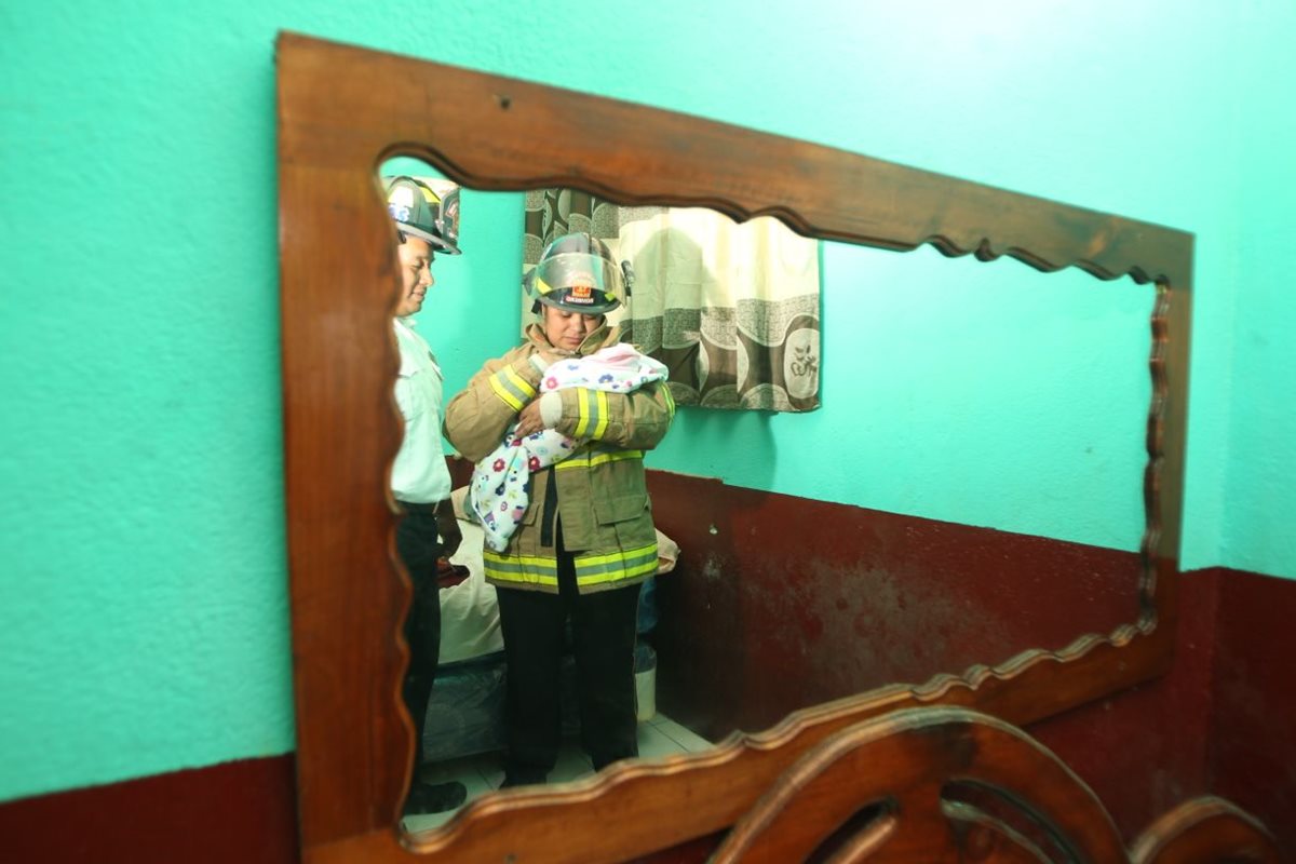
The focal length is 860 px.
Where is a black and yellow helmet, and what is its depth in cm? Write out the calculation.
Location: (577, 277)
Opposite edges: (526, 273), (624, 280)
Apparent size = sqrt((624 - 526)^2 + (280 - 273)^2) = 98 px
Physical size ≈ 27.7 cm
Depth = focal length * physical size / apparent size = 860 * 27.7 / 98 = 243.1 cm
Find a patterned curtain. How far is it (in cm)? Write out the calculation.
Location: (705, 296)
Opposite edges: (534, 192), (817, 370)
Apparent size = sqrt((817 - 534)^2 + (370 - 192)^2) = 334 px
Physical size ≈ 126.2 cm
Depth = focal length * physical size / apparent size = 860 * 126.2 / 334 = 324.9 cm
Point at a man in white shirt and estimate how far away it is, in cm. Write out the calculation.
Location: (422, 461)
Opposite edges: (417, 181), (428, 809)
Apparent size = sqrt((428 - 417)^2 + (809 - 181)^2) = 628 px
Physical size ≈ 179.4 cm
Depth = focal length * physical size / apparent size = 860 * 179.4 / 628 = 245.7 cm
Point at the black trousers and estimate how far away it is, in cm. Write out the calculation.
Location: (420, 612)
Opposite edges: (417, 777), (420, 504)
Apparent size = sqrt((420 - 417)^2 + (777 - 504)^2) = 273 px
Physical size ≈ 77.5 cm
Depth = focal length * physical size / apparent size = 860 * 77.5 / 273 = 244.1 cm
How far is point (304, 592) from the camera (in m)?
1.246
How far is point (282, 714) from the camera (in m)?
1.297
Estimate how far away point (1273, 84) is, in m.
2.265
